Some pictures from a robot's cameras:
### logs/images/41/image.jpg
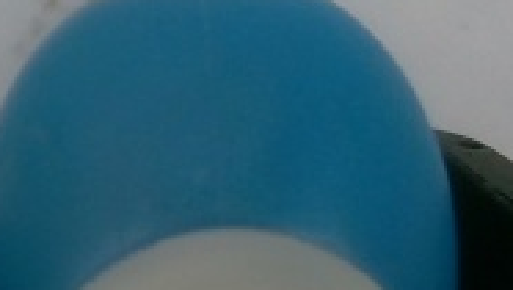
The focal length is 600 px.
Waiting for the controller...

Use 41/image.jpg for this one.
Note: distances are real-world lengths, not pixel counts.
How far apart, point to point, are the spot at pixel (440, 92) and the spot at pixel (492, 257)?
14.9 cm
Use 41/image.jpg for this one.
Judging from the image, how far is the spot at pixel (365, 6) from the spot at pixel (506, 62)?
5.5 cm
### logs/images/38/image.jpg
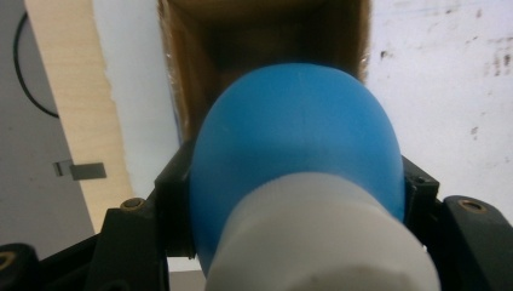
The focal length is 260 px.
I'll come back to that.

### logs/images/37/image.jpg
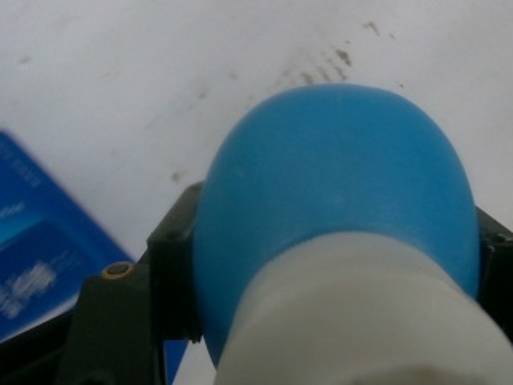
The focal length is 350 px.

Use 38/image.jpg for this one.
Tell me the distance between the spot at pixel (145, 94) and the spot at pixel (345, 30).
24.1 cm
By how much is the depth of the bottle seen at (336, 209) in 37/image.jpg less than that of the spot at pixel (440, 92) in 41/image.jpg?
16.4 cm
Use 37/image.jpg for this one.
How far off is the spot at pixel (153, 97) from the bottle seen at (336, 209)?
27.4 cm
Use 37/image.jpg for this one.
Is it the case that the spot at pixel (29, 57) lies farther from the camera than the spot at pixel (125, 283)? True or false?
true
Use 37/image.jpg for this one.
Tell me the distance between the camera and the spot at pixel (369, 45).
28.6 cm
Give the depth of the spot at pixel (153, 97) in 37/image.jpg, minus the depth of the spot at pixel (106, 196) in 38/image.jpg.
-5.0 cm
